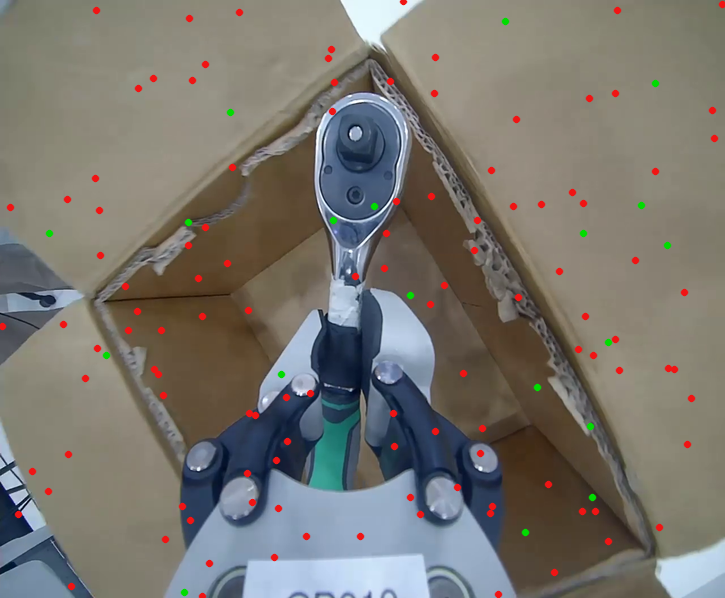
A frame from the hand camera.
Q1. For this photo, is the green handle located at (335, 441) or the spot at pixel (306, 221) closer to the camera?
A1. The green handle located at (335, 441)

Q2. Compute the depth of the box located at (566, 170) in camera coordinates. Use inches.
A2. 4.4 inches

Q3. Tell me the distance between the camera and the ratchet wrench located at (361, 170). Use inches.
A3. 3.7 inches

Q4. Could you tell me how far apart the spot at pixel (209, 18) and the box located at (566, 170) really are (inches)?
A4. 7.1 inches

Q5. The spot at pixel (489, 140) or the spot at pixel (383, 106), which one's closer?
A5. The spot at pixel (383, 106)

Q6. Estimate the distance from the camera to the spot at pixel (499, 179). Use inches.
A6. 4.8 inches

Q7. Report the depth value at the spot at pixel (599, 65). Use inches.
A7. 4.0 inches

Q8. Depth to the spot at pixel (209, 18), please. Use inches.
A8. 4.7 inches

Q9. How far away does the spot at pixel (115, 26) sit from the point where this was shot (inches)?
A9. 4.5 inches

